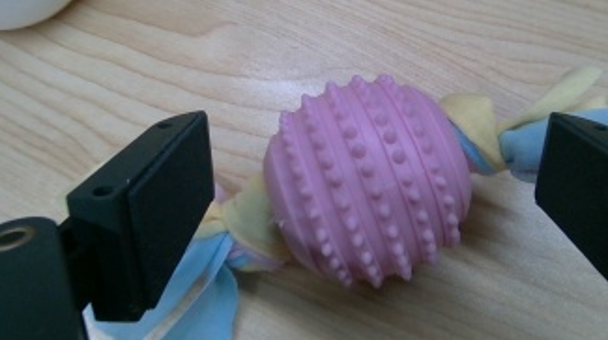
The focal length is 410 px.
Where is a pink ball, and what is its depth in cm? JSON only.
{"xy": [367, 180], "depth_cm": 8.9}
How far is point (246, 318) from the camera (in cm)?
12.8
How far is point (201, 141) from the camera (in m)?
0.092
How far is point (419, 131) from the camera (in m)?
0.095
